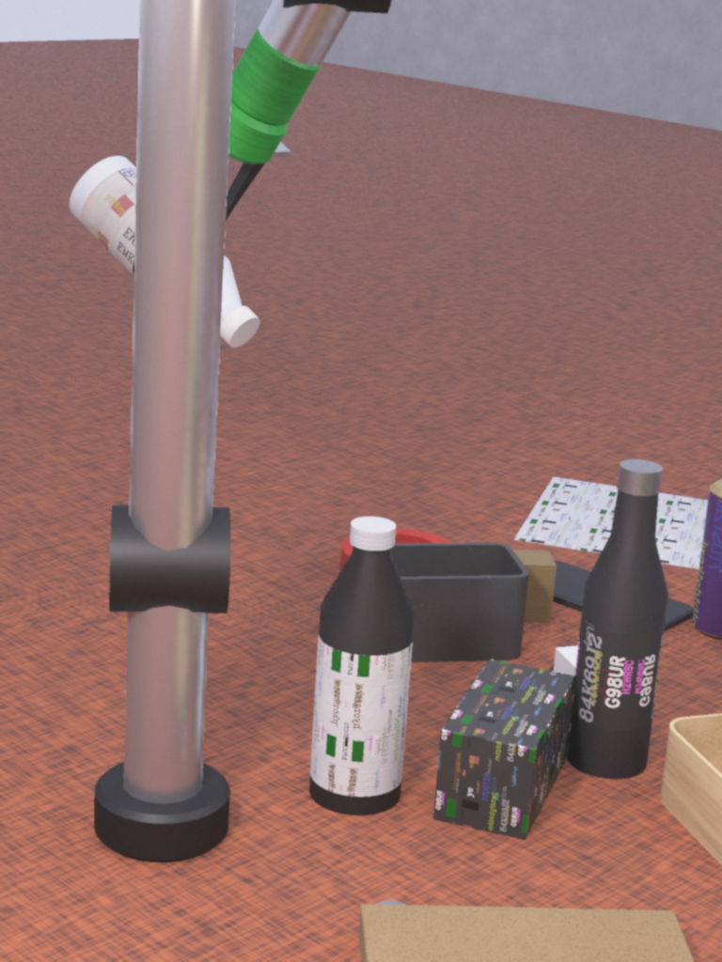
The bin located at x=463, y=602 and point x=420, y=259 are 1.60 m apart.
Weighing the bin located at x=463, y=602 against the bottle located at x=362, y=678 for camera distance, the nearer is the bottle.
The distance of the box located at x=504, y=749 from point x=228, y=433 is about 0.90 m.
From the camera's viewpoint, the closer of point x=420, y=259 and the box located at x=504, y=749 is the box located at x=504, y=749.
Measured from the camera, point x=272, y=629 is 1.53 m away.
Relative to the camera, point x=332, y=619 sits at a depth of 1.20 m.
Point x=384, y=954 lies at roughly 1.04 m from the camera.
